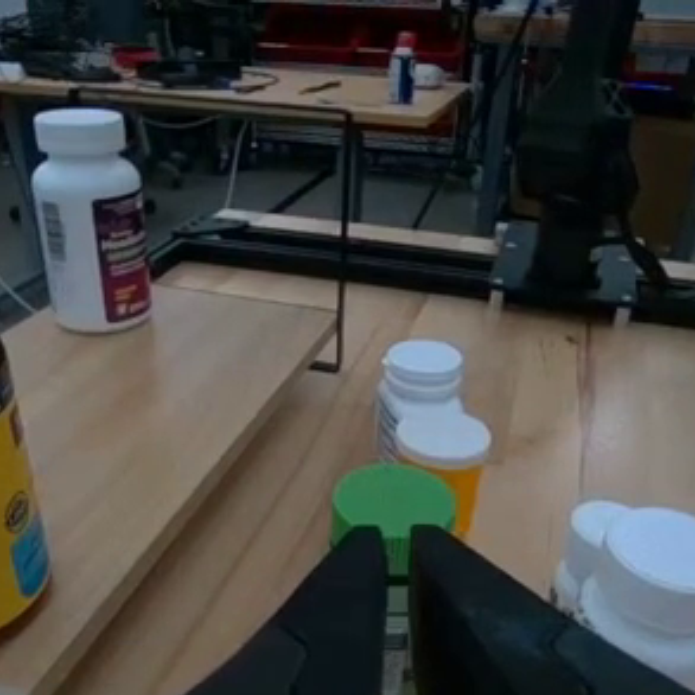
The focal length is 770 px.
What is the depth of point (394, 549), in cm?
25.8
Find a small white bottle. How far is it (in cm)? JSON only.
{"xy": [86, 181], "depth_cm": 44.6}
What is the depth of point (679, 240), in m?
2.215
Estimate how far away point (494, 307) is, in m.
0.688
